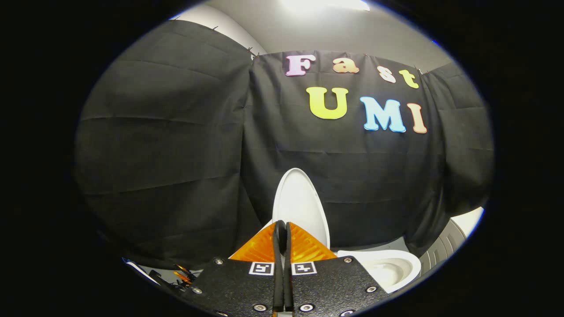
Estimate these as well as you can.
Find the distance between the black cloth wall at <167, 167> and the camera. I need it in centimetres. Digits only. 55.2
Estimate the true distance between pixel <254, 90> and pixel <279, 93>. I need it in centimetres. Digits only. 24.2
Who's closer to the camera, pixel <346, 189> or pixel <254, 90>? pixel <346, 189>
Looking at this photo, what's the depth of pixel <196, 249>? I need it in centimetres. Digits only. 61.9
How far off is pixel <355, 188> from whoever took this picture? I need it in centimetres. Digits only. 93.1
So how far away from us is pixel <357, 196> in this picture? I need it in centimetres. Digits only. 92.8
Range to pixel <279, 93>? I need it in centimetres. Digits only. 104.9
the depth at pixel <321, 186>? I need it in centimetres. Digits only. 98.2
